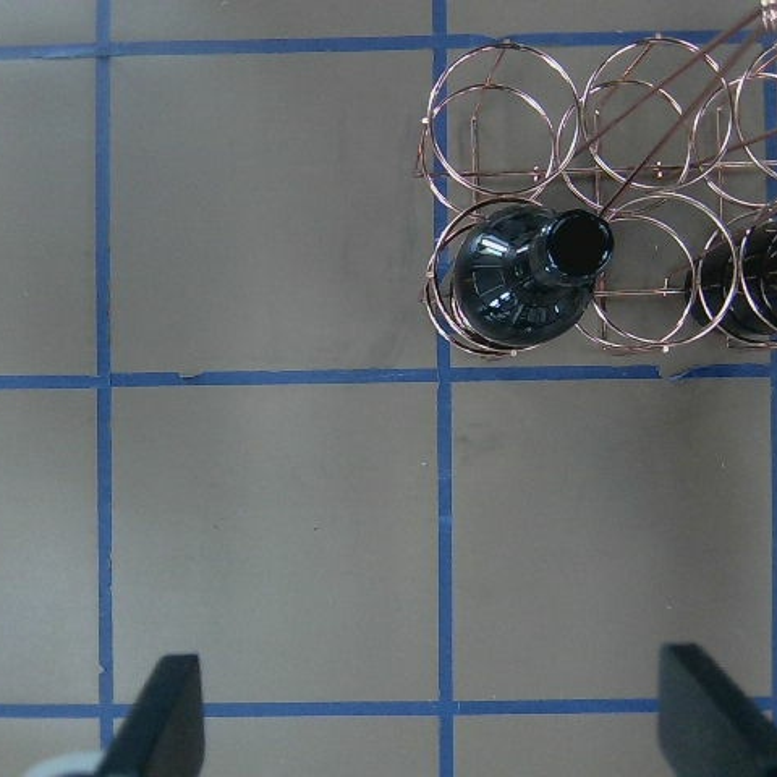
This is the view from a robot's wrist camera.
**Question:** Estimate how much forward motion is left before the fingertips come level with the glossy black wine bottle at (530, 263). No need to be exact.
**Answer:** I'd say 0.16 meters.

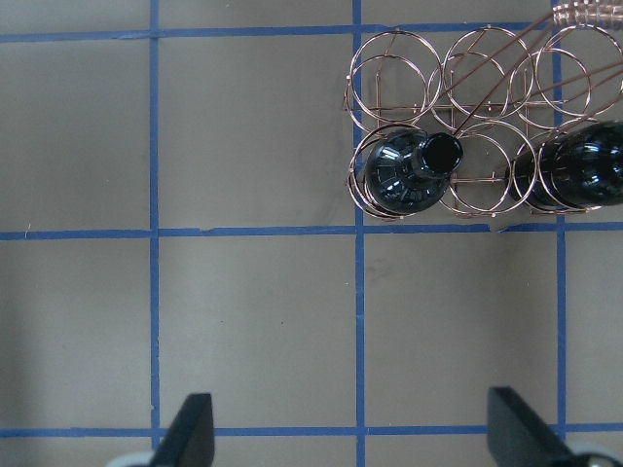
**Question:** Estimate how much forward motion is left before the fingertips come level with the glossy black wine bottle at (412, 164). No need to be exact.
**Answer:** I'd say 0.15 meters.

